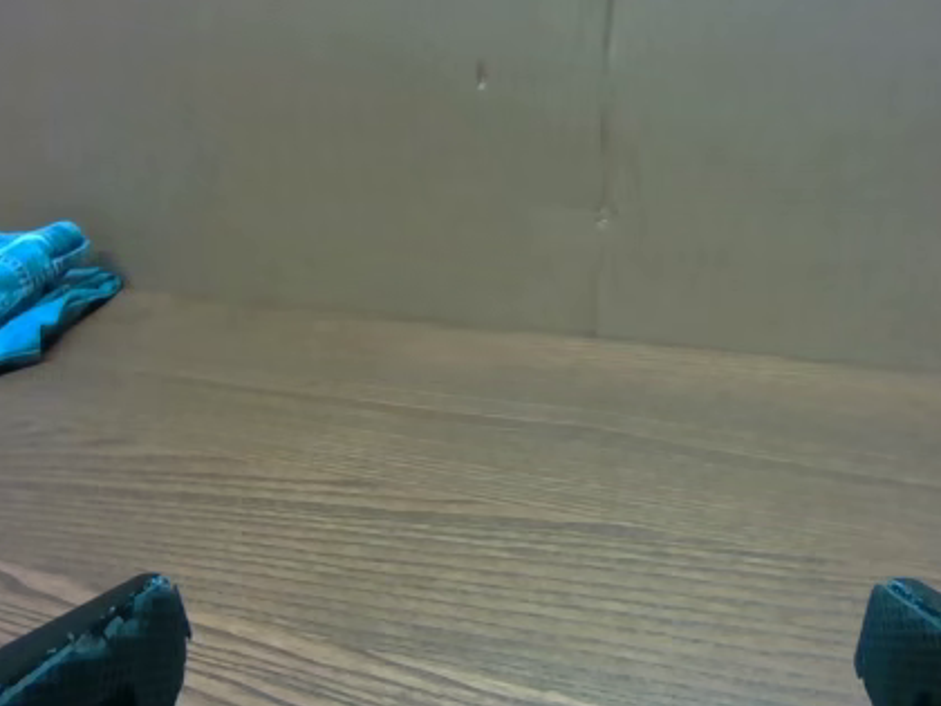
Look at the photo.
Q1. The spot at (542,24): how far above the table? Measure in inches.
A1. Roughly 10 inches.

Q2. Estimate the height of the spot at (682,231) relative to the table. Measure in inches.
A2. Roughly 4 inches.

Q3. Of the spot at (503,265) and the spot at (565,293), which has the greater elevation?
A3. The spot at (503,265).

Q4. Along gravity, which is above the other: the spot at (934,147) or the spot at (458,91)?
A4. The spot at (458,91).

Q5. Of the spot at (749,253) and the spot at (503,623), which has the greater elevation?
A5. The spot at (749,253).

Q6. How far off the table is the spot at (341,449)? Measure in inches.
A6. Roughly 0 inches.

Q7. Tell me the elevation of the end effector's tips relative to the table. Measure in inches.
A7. Roughly 7 inches.

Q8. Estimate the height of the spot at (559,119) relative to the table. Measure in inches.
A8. Roughly 7 inches.

